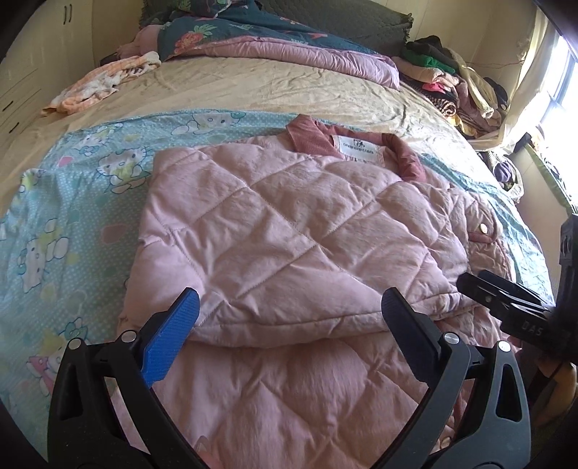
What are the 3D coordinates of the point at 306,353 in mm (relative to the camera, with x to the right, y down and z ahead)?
(13, 89, 143)

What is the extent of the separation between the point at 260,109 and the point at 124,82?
24.21 inches

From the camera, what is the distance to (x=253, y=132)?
32.7 centimetres

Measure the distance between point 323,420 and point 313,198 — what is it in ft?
0.55

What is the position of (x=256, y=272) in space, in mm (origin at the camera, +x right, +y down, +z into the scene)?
(-20, 26, 135)

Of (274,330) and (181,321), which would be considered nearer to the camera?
(181,321)

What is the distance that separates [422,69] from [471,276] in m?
1.65

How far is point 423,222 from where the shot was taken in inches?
6.94

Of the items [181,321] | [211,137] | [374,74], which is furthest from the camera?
[374,74]

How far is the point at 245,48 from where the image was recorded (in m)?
0.70

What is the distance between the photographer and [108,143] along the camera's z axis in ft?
0.91

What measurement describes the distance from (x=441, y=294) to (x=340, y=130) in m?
0.30

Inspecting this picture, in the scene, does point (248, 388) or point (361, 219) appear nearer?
point (248, 388)

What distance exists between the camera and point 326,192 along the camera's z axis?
17.7 centimetres

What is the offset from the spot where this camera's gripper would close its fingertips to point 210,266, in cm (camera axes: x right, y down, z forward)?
(-5.1, -1.1, 0.8)

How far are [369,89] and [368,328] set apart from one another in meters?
0.91

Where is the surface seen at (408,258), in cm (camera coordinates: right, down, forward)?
(9.0, 2.2, 15.0)

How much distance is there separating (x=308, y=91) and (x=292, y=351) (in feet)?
2.02

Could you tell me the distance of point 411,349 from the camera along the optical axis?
73 mm

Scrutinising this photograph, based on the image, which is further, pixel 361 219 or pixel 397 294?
pixel 361 219

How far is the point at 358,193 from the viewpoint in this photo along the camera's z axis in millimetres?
183

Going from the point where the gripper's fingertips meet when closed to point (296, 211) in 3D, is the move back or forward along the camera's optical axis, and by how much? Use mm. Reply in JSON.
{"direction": "forward", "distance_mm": 35}

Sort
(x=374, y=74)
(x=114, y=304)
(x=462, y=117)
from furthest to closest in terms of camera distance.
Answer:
1. (x=462, y=117)
2. (x=374, y=74)
3. (x=114, y=304)

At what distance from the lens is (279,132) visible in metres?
0.34

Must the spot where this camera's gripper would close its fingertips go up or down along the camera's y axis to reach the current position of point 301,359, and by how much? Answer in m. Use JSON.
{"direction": "down", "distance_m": 0.057}

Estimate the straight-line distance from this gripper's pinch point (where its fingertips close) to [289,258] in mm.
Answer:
20

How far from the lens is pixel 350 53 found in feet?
2.60
